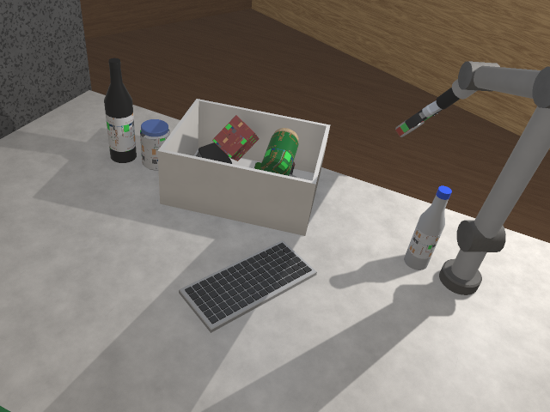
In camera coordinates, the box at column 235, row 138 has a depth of 1.3 metres.
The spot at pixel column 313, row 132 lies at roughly 1.4 metres from the camera.
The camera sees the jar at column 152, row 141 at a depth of 1.4 metres.
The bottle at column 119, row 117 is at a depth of 1.4 metres.
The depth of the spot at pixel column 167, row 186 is 1.3 metres.
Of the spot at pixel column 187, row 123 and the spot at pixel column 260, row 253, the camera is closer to the spot at pixel column 260, row 253.
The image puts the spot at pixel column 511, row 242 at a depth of 1.4 metres.
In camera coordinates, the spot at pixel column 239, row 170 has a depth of 1.2 metres.
